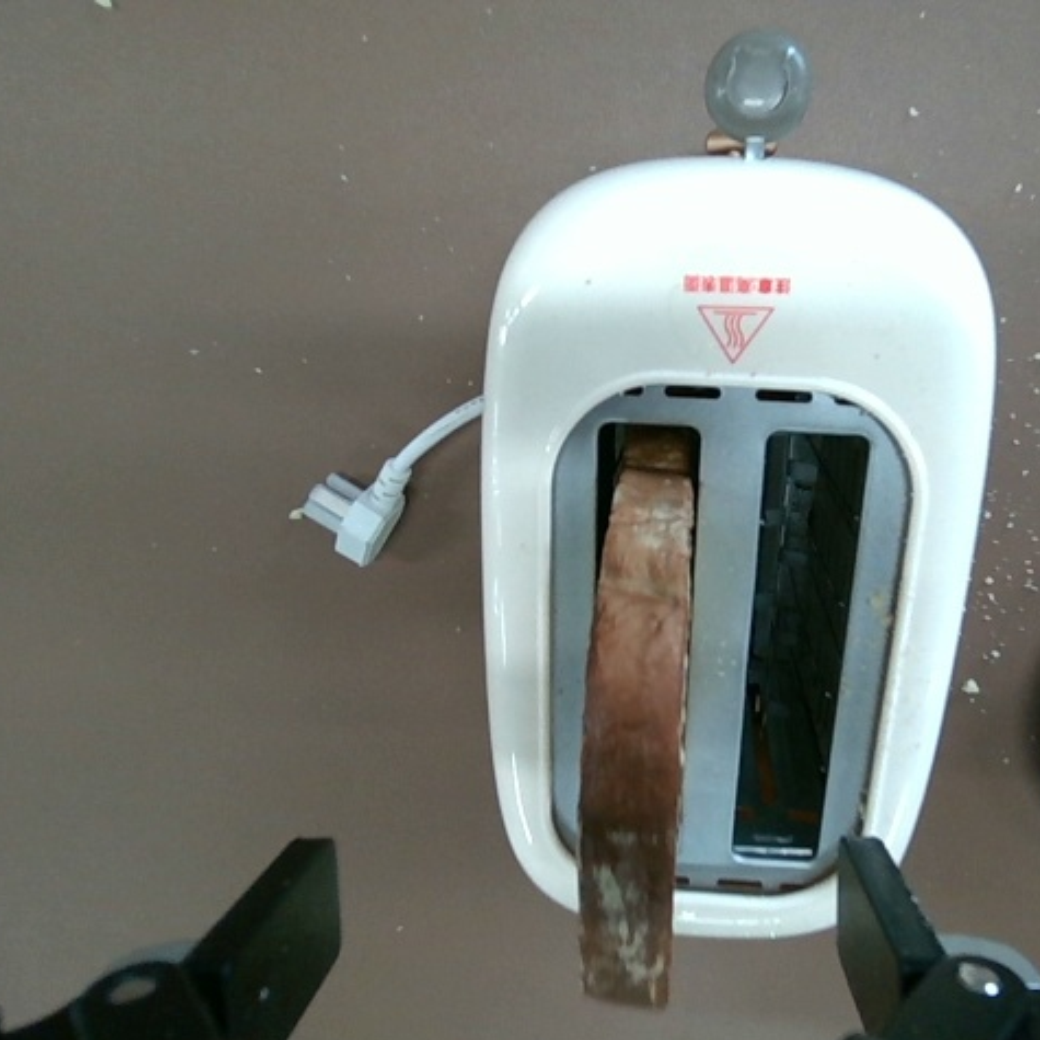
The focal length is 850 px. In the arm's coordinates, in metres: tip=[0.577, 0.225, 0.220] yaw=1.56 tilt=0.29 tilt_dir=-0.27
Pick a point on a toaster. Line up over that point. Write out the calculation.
Toaster: pixel (957, 436)
Where the gripper would land: (591, 855)
Error right in the picture: about 0.082 m
Error up in the picture: about 0.064 m
Picture right, in the arm's axes = (cos(yaw), sin(yaw)) = (cos(1.56), sin(1.56)) = (0.011, 1.000)
Picture up, in the arm's axes = (-sin(yaw), cos(yaw)) = (-1.000, 0.011)
Move = error right * picture right + error up * picture up = 0.082 * (0.011, 1.000) + 0.064 * (-1.000, 0.011) = (-0.063, 0.083) m
Goal = tip + move = (0.577, 0.225) + (-0.063, 0.083) = (0.514, 0.308) m
Distance to move = sqrt((-0.063)^2 + 0.083^2) = 0.104 m
Lined up before the move (within 0.02 m)? 0.104 >= 0.02, so no
